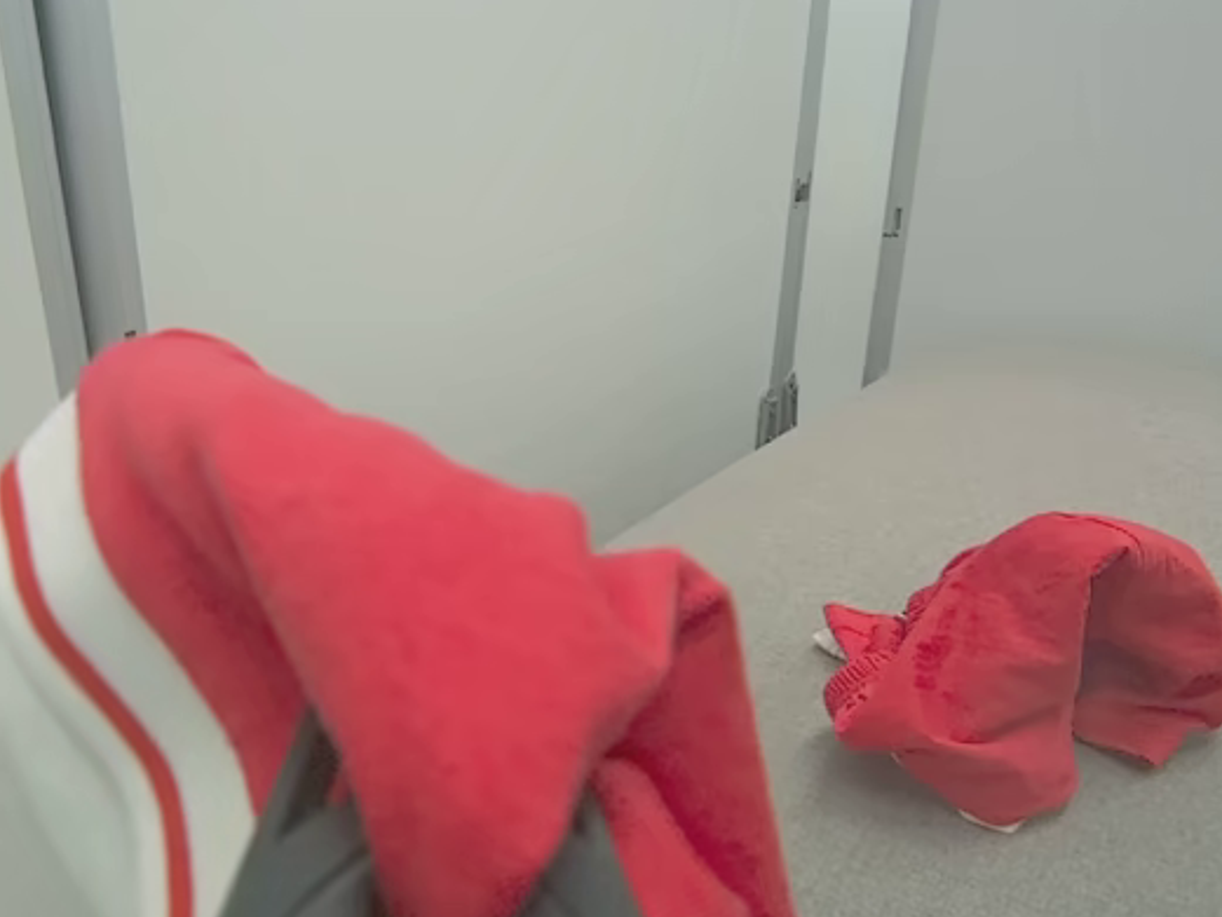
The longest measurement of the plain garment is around 17.1cm.
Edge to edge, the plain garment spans 10.5cm.
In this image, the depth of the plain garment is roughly 47.4cm.
